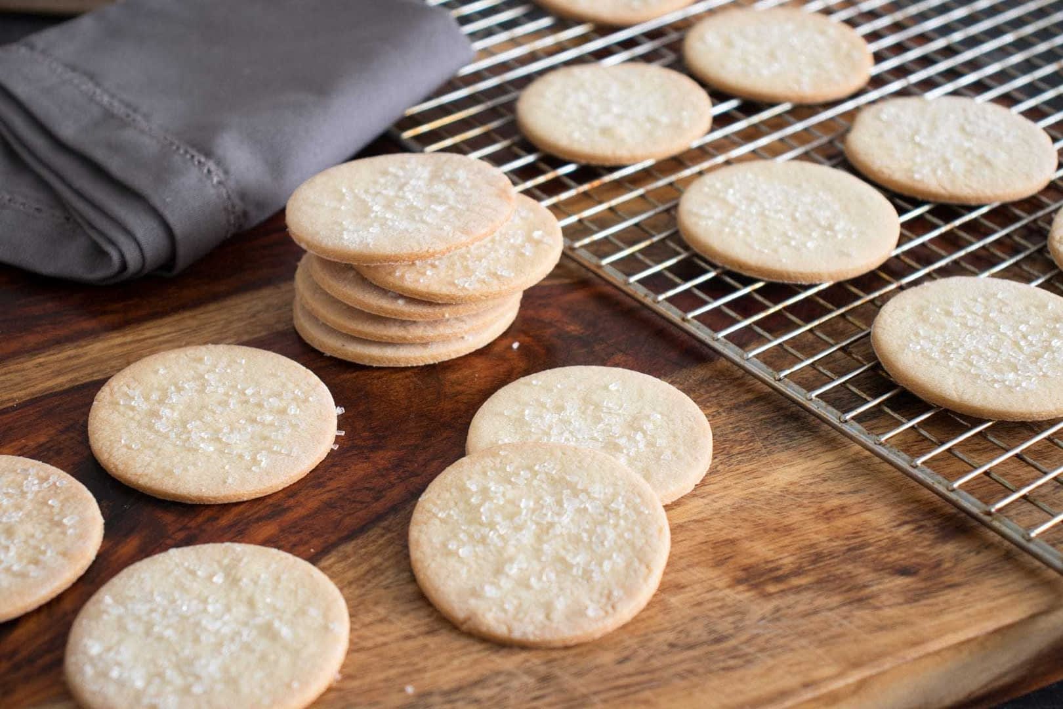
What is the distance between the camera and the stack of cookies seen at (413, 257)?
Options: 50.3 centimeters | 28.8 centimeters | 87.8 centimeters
50.3 centimeters
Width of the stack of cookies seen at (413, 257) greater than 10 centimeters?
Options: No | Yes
No
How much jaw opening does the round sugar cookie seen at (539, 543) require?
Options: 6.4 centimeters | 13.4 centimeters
6.4 centimeters
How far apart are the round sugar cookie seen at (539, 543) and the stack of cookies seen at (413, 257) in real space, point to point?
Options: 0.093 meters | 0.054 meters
0.093 meters
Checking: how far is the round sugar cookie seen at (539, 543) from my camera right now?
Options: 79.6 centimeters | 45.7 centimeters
45.7 centimeters
